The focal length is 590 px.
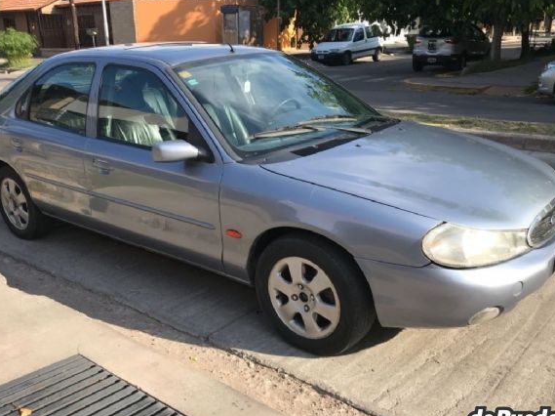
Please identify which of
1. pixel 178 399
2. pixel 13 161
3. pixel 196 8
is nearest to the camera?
pixel 178 399

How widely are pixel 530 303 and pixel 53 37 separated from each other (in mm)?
37263

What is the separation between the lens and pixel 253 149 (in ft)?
11.4

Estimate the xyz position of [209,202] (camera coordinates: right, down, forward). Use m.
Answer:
(-0.40, -0.03, 3.44)

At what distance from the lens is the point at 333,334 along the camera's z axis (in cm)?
311

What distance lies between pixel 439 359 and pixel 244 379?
1051mm

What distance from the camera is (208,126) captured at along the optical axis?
3505 millimetres

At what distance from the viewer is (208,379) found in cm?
302

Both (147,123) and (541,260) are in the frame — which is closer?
(541,260)

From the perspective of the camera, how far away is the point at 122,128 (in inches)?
159

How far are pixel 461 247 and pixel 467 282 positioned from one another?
162 mm

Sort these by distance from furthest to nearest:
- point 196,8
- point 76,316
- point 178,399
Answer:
1. point 196,8
2. point 76,316
3. point 178,399

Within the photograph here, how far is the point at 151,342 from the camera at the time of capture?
11.4 ft

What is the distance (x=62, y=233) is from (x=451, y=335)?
350cm

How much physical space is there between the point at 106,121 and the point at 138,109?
31cm

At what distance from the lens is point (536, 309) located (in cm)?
367

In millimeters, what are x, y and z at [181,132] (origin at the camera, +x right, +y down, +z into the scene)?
(-590, -467, 3643)

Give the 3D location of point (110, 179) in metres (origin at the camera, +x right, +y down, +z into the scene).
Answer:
(-1.13, -0.19, 3.99)

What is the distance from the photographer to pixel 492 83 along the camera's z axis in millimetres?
16309

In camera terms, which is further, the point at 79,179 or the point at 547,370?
the point at 79,179

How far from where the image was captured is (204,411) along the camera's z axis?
2787mm

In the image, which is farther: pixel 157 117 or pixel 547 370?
pixel 157 117

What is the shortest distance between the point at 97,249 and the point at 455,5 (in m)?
17.7
